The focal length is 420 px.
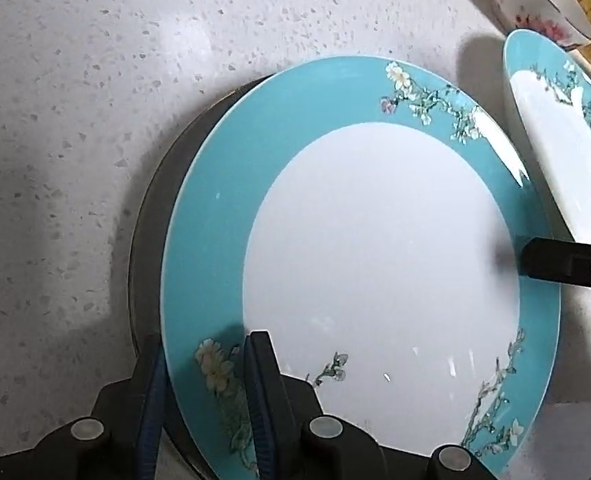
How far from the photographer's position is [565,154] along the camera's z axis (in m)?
0.326

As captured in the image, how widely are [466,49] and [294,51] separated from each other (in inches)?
6.99

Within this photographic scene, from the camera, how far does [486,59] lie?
0.321 metres

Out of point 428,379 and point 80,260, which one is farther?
point 428,379

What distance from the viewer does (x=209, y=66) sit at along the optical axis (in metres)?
0.193

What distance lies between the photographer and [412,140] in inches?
8.22

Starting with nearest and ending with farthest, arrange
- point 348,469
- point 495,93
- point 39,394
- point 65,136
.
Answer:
point 348,469
point 39,394
point 65,136
point 495,93

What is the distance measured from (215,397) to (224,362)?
12 mm

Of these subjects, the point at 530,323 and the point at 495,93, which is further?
the point at 495,93

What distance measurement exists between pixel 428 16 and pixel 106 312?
319 mm

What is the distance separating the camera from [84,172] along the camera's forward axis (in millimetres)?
153

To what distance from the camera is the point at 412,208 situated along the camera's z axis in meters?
0.201

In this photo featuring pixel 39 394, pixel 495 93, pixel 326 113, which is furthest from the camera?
pixel 495 93

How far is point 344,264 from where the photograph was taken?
6.86 inches

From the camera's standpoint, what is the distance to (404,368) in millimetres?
173

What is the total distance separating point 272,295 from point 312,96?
0.089 meters

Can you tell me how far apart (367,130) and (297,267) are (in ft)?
0.258

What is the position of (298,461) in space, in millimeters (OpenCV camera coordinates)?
(2, 41, 73)

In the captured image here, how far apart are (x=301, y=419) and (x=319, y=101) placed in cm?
14.0

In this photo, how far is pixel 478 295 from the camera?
0.208 metres

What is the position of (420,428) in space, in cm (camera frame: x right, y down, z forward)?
(5.8, 8.0, 16.8)

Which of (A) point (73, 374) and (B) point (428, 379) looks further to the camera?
(B) point (428, 379)

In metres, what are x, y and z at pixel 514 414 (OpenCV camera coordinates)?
(0.118, 0.088, 0.188)
